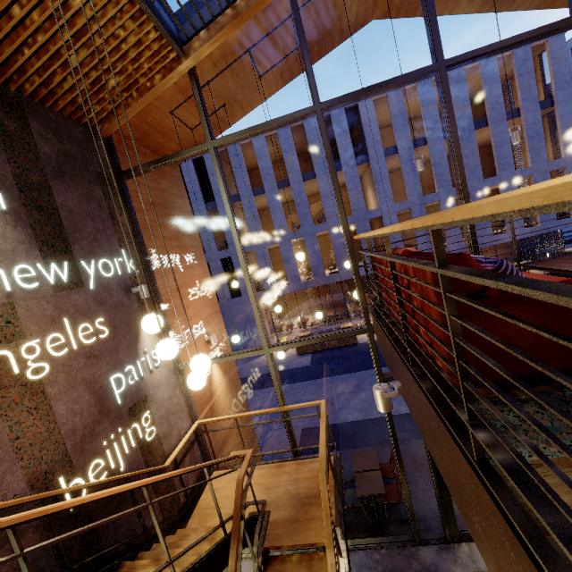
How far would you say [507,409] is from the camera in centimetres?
158

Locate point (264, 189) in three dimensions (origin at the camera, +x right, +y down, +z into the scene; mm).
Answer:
(-1705, -7549, 22266)

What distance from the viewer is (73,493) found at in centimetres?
345

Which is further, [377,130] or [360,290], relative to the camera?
[377,130]

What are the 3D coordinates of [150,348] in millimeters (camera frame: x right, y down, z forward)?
(-2539, 1165, 5363)

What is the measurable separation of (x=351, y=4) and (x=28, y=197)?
24.2ft

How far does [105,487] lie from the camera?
12.6 feet

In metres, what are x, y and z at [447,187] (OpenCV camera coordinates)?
(11.36, -6.95, 20.14)

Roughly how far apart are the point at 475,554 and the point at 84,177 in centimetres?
977

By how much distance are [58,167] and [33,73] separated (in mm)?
1244

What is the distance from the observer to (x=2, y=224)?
11.1ft

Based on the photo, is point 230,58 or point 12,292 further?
point 230,58

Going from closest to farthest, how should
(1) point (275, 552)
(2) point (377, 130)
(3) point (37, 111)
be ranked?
(3) point (37, 111), (1) point (275, 552), (2) point (377, 130)

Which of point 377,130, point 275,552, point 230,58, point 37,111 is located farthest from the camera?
point 377,130

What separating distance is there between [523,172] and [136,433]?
2564 centimetres

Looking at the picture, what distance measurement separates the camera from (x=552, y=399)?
157cm

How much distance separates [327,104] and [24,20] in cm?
409

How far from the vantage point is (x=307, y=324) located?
25.5 m

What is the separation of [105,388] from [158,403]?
125 centimetres

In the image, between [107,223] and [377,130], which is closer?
[107,223]

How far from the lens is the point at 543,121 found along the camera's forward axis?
68.0 feet

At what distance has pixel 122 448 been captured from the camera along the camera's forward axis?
168 inches

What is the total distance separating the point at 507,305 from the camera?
1.59 meters
